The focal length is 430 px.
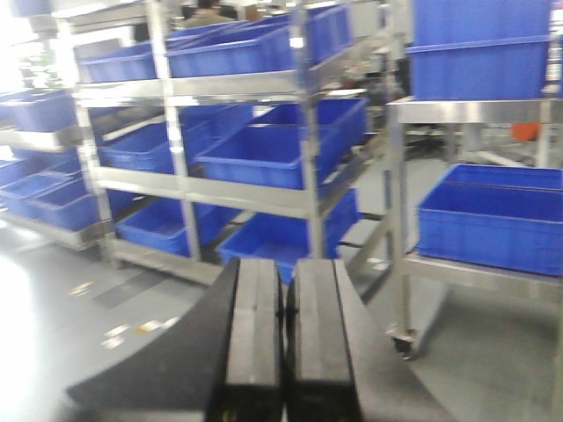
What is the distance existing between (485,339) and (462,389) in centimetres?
27.7

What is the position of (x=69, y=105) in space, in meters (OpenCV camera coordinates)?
(-1.096, -0.461, 2.349)

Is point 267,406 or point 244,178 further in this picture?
point 244,178

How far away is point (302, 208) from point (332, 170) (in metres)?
0.22

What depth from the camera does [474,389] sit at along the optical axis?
1346 mm

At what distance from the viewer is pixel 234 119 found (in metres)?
2.39

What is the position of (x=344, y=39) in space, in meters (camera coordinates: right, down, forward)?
(0.269, -0.579, 1.670)

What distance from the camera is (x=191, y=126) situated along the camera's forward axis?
2135 millimetres

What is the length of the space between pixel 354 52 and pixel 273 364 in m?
1.72

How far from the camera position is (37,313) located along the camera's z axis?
6.604ft

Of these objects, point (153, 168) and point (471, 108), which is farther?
point (153, 168)

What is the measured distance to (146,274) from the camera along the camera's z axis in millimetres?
2292

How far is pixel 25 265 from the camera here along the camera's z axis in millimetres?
2557

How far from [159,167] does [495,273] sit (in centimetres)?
143.1

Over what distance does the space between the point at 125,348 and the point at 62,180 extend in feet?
5.57

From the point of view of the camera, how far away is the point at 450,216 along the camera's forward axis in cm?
130.8

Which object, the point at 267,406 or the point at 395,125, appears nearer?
the point at 267,406

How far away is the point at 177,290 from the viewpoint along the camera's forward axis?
210.2cm

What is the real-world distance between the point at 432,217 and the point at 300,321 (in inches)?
53.04

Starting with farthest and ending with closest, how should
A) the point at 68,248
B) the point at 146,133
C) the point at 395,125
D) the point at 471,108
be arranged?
the point at 68,248 → the point at 146,133 → the point at 395,125 → the point at 471,108

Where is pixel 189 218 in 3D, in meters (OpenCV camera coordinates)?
(-0.377, 0.123, 1.951)

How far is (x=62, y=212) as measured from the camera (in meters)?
2.35

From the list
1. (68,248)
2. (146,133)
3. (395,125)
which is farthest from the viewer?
(68,248)
